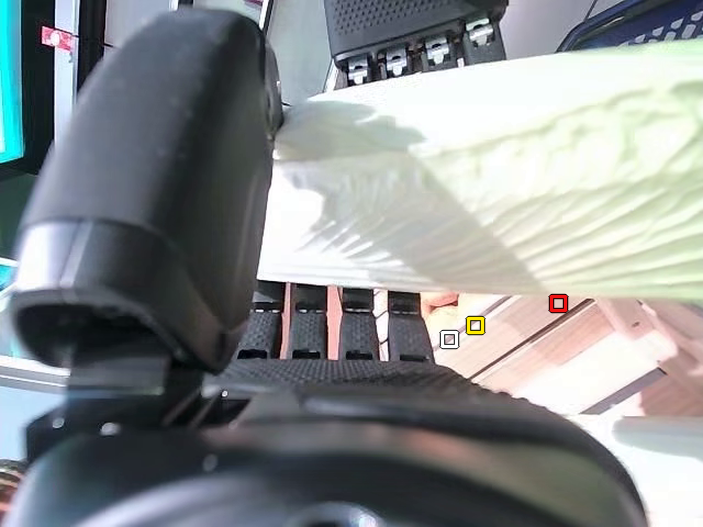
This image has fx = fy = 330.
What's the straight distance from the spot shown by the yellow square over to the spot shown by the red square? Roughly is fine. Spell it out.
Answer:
Four inches
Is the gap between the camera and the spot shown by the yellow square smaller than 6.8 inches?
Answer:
No
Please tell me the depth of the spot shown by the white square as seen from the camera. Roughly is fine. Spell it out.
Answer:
Sixteen inches
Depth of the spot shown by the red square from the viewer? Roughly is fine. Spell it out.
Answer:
Fifteen inches
